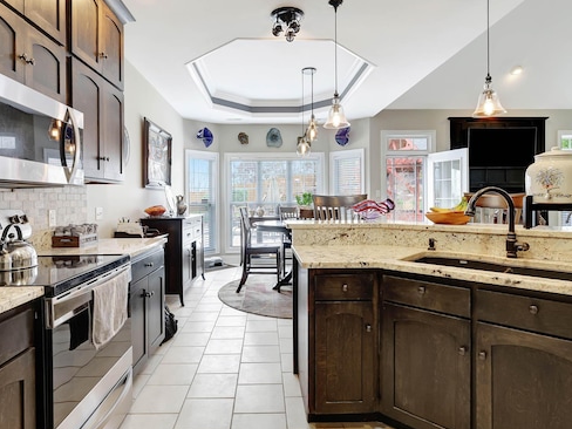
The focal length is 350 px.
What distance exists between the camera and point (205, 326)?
340 centimetres

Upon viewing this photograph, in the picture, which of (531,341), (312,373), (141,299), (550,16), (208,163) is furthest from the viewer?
(208,163)

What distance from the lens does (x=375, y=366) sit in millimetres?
1876

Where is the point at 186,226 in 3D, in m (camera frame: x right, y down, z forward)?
(-1.18, 0.14, 4.17)

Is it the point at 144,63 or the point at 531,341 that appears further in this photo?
the point at 144,63

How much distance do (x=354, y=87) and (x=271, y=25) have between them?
199cm

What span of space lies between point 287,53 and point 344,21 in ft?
4.86

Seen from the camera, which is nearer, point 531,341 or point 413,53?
point 531,341

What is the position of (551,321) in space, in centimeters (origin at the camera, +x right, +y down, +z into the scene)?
(101, 41, 138)

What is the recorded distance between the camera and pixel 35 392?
4.16 ft

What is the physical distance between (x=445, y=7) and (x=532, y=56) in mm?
3738

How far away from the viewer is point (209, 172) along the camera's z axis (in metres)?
6.39

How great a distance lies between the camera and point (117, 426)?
1894mm

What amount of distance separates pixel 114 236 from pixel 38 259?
55.2 inches

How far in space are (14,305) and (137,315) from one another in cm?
118

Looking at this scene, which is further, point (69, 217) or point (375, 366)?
point (69, 217)

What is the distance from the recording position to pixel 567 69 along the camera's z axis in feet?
17.8

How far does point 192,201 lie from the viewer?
6.10 meters

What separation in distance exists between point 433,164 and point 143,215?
4.55 m

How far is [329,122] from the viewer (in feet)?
11.1

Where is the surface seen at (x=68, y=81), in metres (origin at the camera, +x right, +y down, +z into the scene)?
(-1.21, -0.74, 1.90)

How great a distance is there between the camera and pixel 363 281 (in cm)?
186

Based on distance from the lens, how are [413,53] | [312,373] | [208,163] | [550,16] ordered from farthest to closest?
[208,163], [550,16], [413,53], [312,373]
